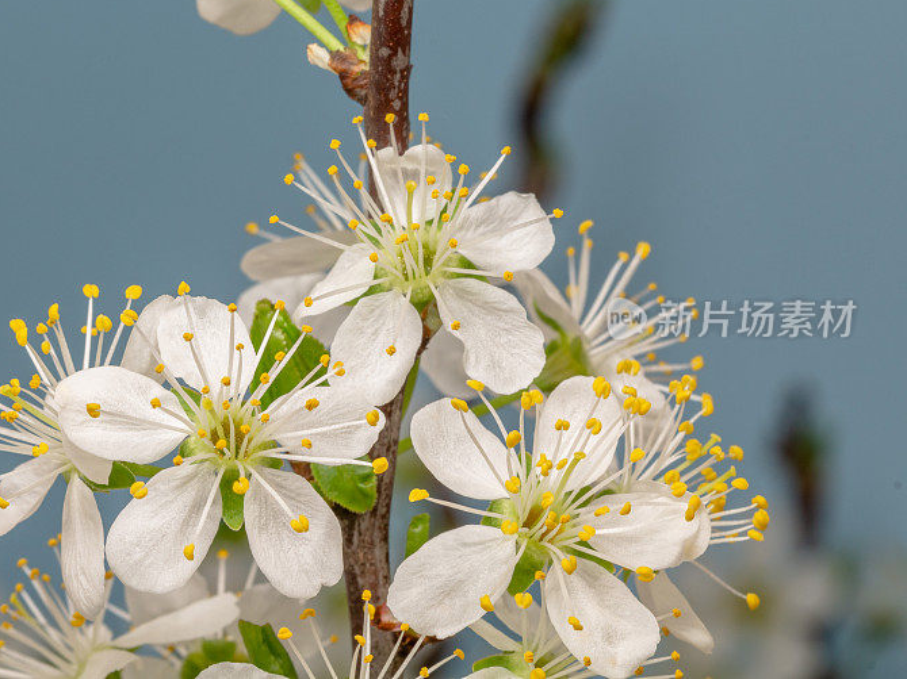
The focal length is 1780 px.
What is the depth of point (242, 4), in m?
0.167
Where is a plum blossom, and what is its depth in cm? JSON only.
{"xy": [43, 441], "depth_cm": 14.2}
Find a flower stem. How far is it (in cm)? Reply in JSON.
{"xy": [293, 8], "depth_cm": 15.3}
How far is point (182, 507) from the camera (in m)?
0.133
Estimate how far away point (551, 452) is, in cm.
13.9
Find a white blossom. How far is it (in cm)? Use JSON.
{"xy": [219, 447], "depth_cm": 13.6}
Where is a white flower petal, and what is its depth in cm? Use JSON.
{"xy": [83, 549], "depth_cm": 13.6}
